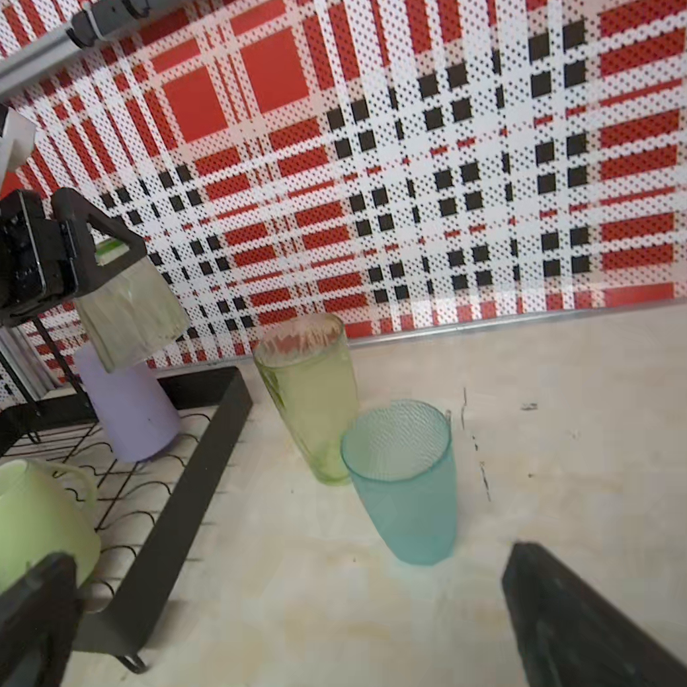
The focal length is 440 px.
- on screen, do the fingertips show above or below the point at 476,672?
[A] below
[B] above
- B
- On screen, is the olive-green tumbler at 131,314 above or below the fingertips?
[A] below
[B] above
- B
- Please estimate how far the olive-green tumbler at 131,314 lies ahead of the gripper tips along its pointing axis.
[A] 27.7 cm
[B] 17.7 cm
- A
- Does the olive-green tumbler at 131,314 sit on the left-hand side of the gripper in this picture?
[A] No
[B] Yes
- B
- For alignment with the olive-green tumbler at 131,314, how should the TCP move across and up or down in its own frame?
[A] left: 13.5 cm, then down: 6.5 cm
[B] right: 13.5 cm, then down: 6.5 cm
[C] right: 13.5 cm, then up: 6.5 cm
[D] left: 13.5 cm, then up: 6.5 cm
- A
